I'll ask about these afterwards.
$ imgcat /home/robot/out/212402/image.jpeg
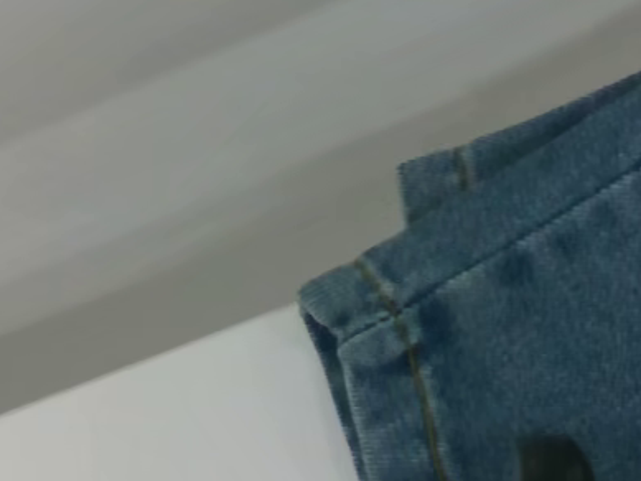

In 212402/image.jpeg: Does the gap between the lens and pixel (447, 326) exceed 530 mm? no
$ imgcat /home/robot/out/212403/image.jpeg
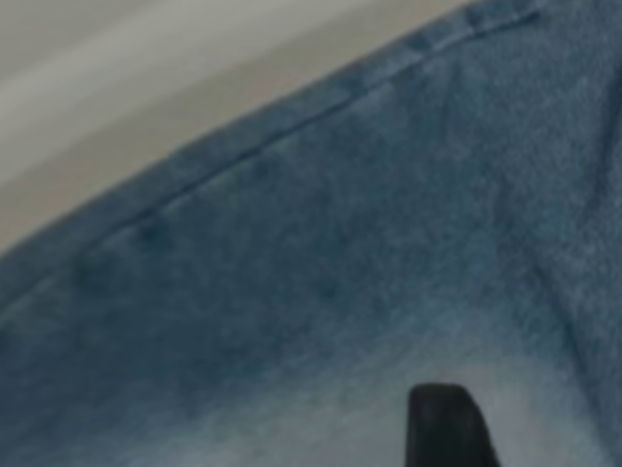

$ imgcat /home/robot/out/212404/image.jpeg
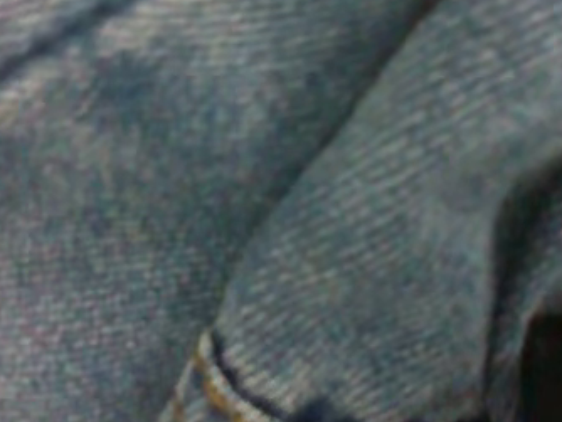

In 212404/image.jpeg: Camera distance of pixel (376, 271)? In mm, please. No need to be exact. approx. 88 mm
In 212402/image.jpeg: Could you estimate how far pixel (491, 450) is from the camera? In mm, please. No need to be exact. approx. 221 mm
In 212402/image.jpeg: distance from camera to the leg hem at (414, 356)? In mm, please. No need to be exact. approx. 231 mm
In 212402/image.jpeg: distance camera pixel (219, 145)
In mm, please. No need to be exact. approx. 290 mm
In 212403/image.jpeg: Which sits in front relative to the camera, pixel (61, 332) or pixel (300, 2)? pixel (61, 332)
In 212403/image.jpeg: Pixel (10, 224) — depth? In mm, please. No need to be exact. approx. 303 mm
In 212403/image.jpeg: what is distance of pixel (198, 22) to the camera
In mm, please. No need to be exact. approx. 312 mm
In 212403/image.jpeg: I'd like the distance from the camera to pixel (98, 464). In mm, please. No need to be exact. approx. 271 mm
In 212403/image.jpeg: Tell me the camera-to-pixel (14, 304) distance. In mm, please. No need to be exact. approx. 281 mm
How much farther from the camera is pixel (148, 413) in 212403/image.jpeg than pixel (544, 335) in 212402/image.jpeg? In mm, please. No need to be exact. 51 mm
